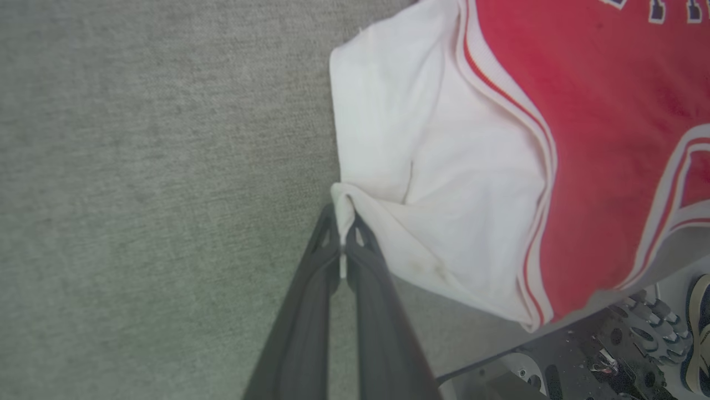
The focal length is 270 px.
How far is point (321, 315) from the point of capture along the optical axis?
6.2cm

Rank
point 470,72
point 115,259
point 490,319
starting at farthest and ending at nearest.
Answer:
point 490,319, point 470,72, point 115,259

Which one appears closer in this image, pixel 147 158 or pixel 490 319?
pixel 147 158

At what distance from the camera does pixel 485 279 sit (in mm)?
119

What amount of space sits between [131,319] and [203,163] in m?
0.063

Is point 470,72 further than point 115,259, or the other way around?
point 470,72

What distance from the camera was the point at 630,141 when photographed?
13.3 cm

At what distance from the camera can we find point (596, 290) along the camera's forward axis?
14.1 centimetres

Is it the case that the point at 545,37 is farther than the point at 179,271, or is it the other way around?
the point at 545,37

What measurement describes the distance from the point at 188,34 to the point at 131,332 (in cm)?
11.1

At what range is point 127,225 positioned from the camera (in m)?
0.094

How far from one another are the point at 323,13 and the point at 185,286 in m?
0.116

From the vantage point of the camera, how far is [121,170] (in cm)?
9.3

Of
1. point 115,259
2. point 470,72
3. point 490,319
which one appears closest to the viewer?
point 115,259

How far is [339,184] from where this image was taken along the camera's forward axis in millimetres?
103

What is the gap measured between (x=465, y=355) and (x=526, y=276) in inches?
1.97

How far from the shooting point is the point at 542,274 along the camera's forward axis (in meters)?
0.128

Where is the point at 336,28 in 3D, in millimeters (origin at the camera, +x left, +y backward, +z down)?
(7, -106, -64)

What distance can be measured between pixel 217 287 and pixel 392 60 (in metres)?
0.109

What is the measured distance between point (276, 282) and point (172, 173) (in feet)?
0.182

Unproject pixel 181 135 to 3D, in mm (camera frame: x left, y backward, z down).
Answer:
(62, -96, -20)

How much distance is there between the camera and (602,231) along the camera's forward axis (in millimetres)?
136

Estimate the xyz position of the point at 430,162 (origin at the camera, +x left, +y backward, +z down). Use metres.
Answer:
(-0.031, -0.110, -0.011)
